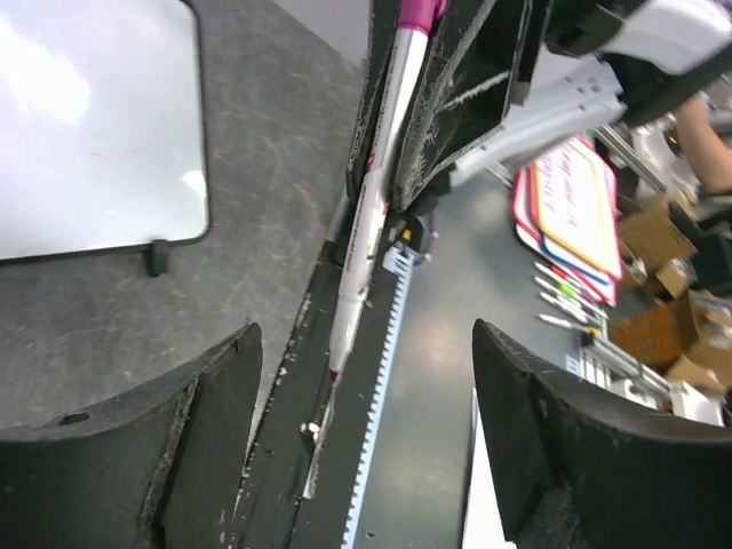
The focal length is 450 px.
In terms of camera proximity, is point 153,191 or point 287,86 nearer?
point 153,191

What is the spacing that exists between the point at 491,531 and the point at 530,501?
51.7 cm

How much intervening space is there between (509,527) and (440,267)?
55.7cm

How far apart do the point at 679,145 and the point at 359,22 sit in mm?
1019

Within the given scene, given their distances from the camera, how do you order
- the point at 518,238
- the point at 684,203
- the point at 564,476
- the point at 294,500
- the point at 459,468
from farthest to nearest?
the point at 684,203
the point at 518,238
the point at 459,468
the point at 294,500
the point at 564,476

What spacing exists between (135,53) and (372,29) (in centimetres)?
28.8

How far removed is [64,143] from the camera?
33.9 cm

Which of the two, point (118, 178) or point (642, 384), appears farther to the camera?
point (642, 384)

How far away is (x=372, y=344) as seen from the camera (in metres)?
0.531

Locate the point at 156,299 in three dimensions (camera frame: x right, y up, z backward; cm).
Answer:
(-20.0, -2.2, -41.1)

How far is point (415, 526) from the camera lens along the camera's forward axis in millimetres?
479

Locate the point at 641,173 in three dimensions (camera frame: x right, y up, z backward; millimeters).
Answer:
(779, 298, -1292)

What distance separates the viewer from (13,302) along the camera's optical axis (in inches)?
13.73

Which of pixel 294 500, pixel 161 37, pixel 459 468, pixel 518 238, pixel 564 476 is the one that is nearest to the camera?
pixel 564 476

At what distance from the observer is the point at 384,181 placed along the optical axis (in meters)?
0.153

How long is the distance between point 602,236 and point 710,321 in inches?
64.54

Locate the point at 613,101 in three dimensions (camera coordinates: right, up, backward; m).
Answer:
(0.246, 0.178, -0.454)

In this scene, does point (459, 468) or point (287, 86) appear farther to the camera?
point (287, 86)

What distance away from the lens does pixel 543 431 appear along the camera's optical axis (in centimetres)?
8.9

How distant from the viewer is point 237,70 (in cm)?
56.6

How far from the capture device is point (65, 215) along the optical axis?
351mm

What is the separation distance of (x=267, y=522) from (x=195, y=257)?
0.843ft

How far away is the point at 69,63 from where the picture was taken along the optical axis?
32.9 cm
